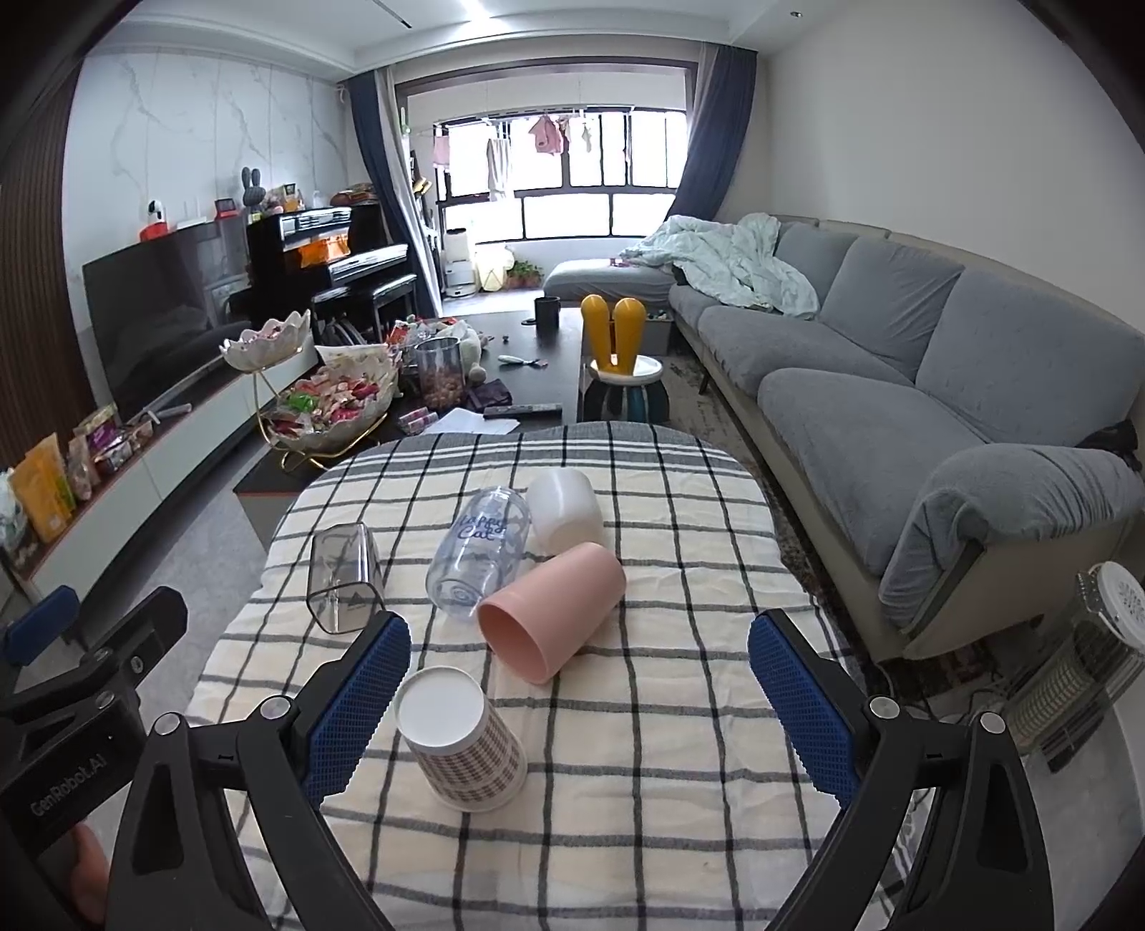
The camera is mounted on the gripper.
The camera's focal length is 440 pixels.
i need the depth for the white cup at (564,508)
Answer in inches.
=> Estimated at 16.2 inches.
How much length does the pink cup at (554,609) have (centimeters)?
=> Maybe 12.5 centimeters.
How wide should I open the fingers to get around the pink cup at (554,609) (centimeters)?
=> Something like 7.0 centimeters.
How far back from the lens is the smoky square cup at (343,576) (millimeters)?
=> Its depth is about 338 millimeters.
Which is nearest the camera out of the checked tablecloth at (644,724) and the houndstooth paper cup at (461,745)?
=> The nearer one is the houndstooth paper cup.
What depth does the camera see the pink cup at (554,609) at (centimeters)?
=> 30.6 centimeters.
